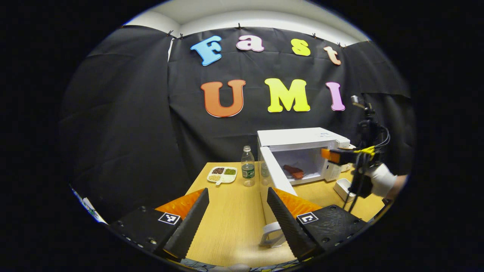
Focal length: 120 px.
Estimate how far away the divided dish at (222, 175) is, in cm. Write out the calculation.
Physical size ≈ 15.3 cm
Edges: (207, 176), (236, 176)
Size in the image = 236 − 207 = 29 px
Distance = focal length × physical size / size in the image = 120 × 15.3 / 29 = 63.3 cm
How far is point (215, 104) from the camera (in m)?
0.78
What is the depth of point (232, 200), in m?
0.43
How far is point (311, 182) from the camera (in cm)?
48.7
